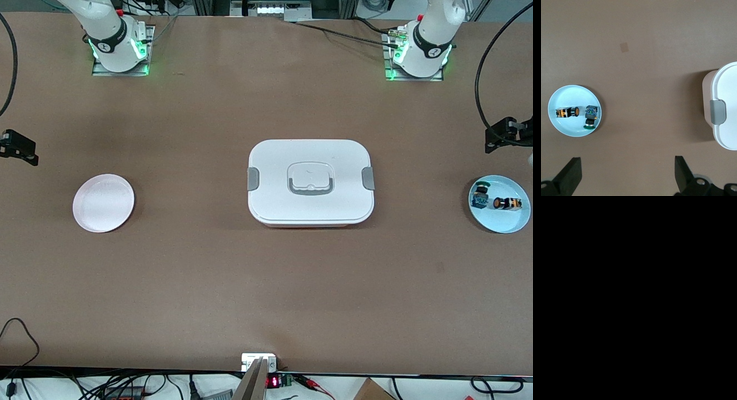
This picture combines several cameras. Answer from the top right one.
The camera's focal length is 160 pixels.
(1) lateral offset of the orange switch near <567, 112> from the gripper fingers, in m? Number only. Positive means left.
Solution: 0.227
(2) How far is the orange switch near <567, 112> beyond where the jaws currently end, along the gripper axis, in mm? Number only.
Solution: 356
